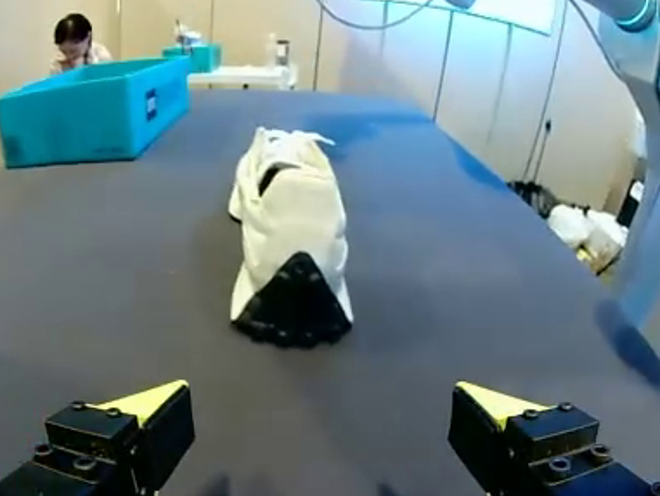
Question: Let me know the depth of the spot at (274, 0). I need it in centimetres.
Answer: Roughly 197.9 cm.

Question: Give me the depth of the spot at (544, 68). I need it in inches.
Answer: Roughly 76.9 in.

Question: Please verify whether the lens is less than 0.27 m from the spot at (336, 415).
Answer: Yes.

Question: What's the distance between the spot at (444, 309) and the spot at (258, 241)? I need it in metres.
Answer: Roughly 0.175 m.

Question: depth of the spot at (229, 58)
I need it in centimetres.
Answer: Roughly 221.6 cm.

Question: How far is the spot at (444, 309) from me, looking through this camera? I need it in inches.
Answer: Roughly 12.2 in.

